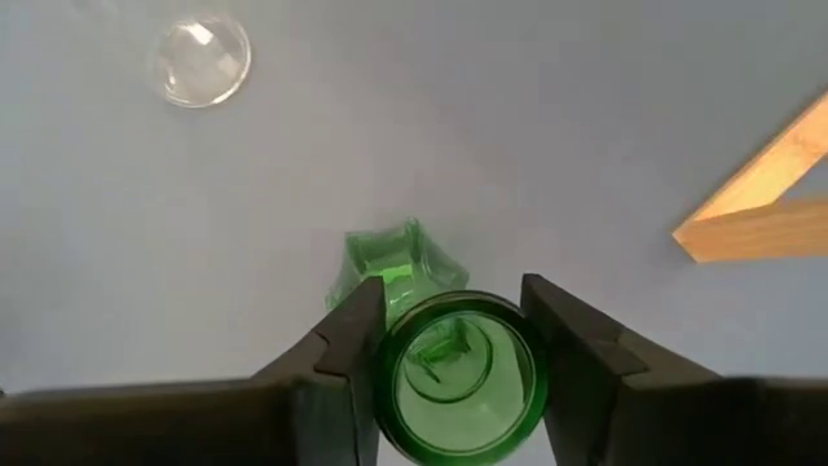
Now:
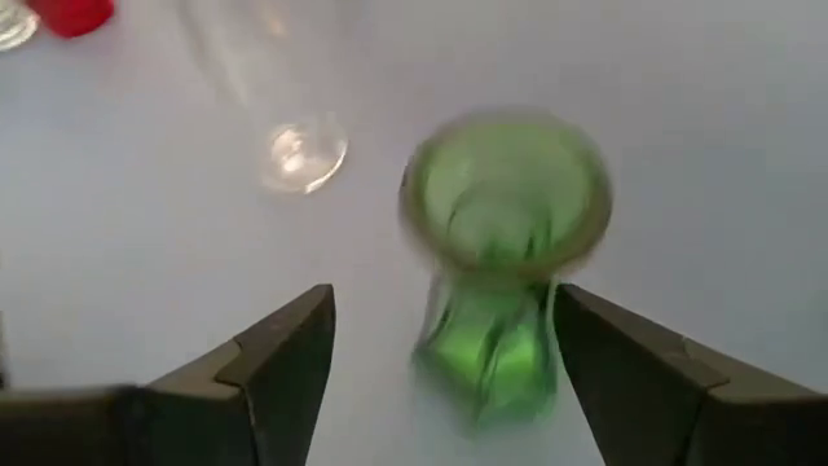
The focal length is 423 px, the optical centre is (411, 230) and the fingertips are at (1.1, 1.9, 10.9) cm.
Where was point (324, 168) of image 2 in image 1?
[227, 79]
